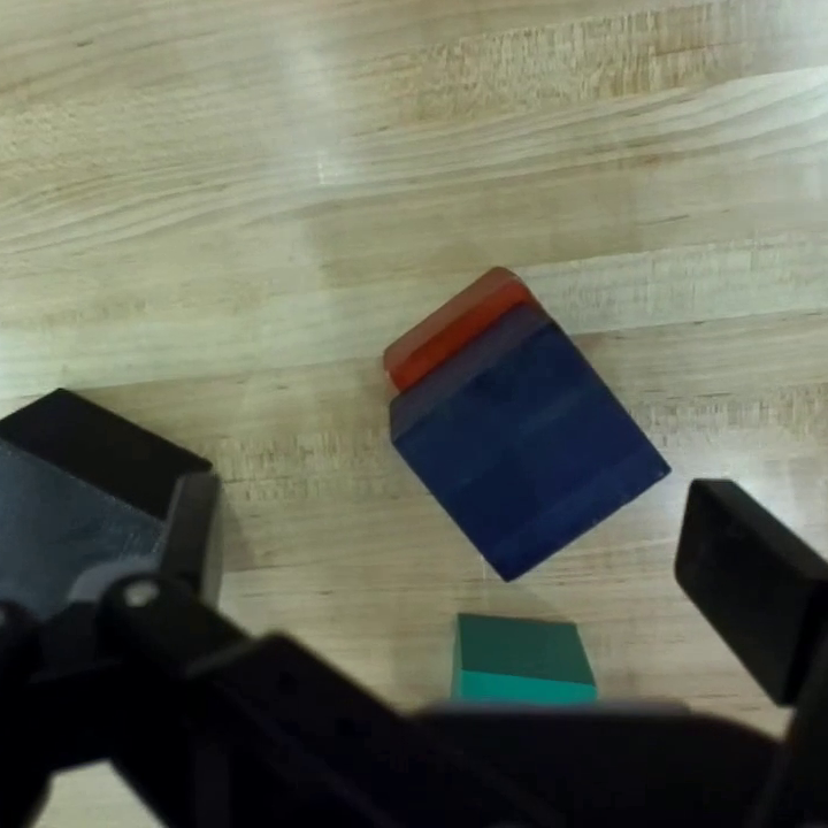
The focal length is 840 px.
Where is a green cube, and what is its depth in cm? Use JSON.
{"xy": [520, 662], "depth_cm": 29.4}
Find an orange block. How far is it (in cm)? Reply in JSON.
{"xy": [495, 294], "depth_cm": 25.3}
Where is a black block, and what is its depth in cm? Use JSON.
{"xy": [70, 484], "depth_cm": 25.9}
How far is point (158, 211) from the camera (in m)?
0.308
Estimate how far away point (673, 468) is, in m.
0.308
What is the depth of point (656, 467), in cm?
20.6
